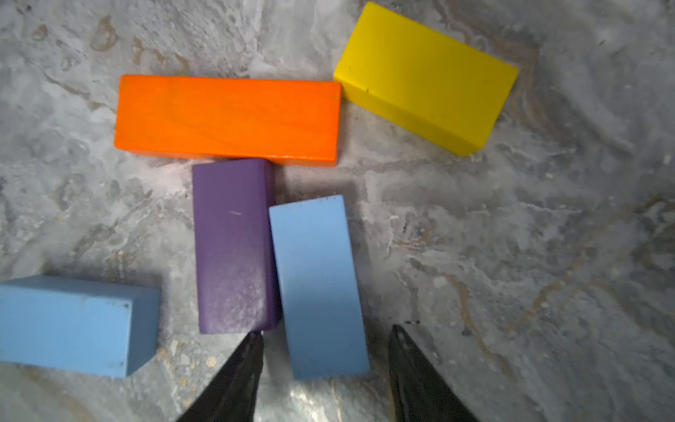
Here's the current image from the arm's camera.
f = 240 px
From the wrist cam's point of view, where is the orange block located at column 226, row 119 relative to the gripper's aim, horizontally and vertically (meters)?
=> 0.040 m left, 0.075 m up
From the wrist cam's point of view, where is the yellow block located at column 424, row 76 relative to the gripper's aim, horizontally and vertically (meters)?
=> 0.035 m right, 0.089 m up
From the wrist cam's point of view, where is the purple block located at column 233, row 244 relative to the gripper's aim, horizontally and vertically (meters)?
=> 0.035 m left, 0.037 m up
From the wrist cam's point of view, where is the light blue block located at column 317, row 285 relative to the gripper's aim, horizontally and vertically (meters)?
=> 0.004 m left, 0.027 m up
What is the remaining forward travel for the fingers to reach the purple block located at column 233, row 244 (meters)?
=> 0.010 m
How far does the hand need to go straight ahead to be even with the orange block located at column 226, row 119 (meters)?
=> 0.033 m
